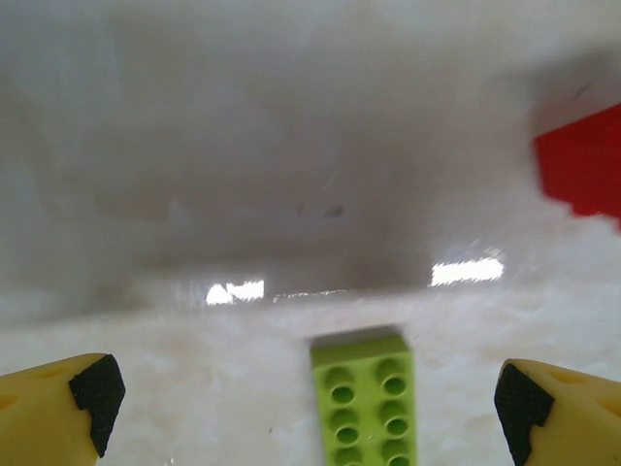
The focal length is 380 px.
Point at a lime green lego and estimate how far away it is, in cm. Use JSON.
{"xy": [365, 378], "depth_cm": 12.1}
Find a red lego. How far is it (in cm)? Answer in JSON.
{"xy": [578, 154], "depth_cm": 9.8}
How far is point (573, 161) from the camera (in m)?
0.101
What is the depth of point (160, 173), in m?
0.104
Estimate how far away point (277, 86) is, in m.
0.100
